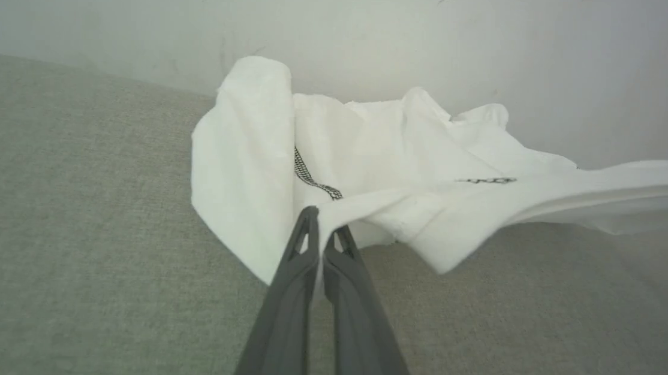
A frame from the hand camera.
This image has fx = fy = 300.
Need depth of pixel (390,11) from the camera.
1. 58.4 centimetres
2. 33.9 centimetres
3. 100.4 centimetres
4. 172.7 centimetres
2
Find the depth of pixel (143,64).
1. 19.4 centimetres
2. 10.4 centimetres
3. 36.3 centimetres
3
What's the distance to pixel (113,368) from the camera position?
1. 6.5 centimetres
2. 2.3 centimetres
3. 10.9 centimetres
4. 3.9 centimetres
3
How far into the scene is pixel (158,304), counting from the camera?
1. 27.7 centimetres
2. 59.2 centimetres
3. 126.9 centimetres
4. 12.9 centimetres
4
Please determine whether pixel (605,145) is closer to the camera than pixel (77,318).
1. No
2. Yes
1
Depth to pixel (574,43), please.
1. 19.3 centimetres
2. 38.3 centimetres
2
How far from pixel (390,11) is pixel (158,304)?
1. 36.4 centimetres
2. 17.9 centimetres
1
